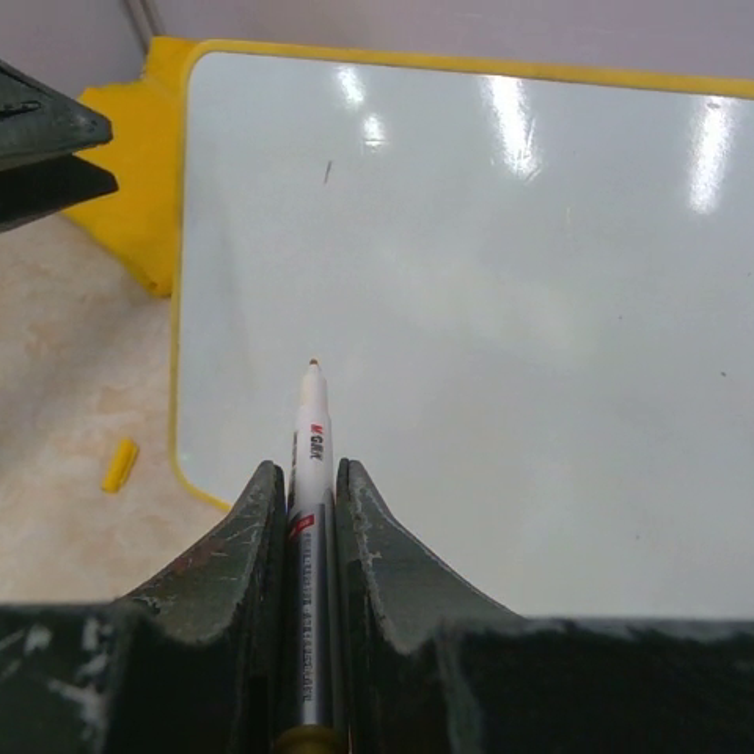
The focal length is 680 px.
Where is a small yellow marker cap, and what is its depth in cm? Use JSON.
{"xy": [124, 459], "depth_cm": 50.3}
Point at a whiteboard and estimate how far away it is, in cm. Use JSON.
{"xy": [586, 270], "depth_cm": 28.4}
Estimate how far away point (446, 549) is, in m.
0.361
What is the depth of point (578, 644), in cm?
3.3
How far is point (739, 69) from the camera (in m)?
0.553
